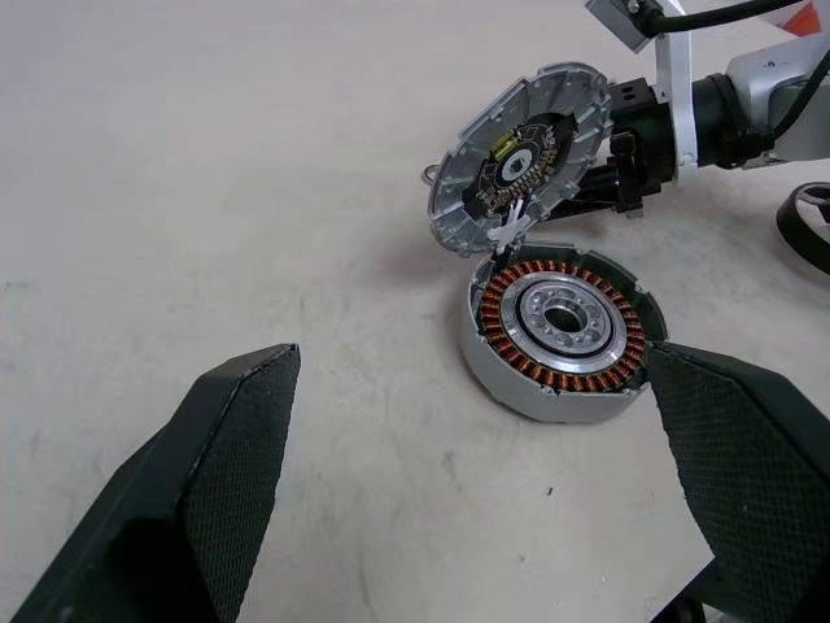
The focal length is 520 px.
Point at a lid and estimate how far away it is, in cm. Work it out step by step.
Location: (520, 161)
Endpoints: (436, 235), (608, 82)
Apparent size = √((608 - 436)² + (235 - 82)²) = 230 px
Actual size ≈ 8.3 cm
Distance from the camera = focal length × actual size / apparent size = 520 × 8.3 / 230 = 18.8 cm
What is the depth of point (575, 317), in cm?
23.3
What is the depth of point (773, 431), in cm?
6.6
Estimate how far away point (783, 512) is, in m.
0.06
